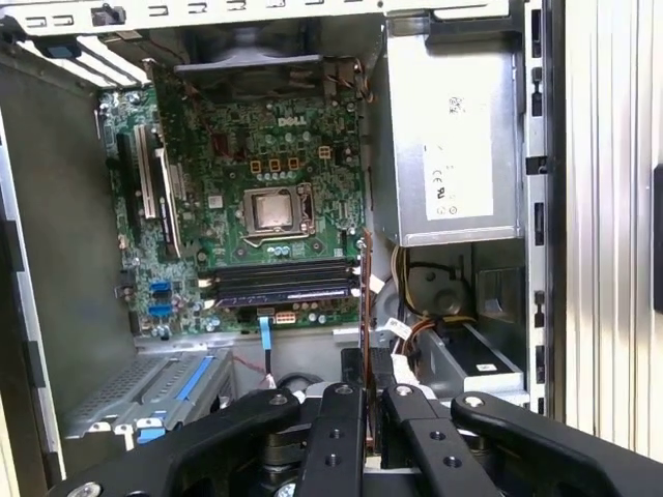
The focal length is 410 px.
Determine the 3D coordinates of the processor socket in the camera frame, defined as x right, y up, z forward, and express them in millimetres.
Answer: [-50, 40, 397]
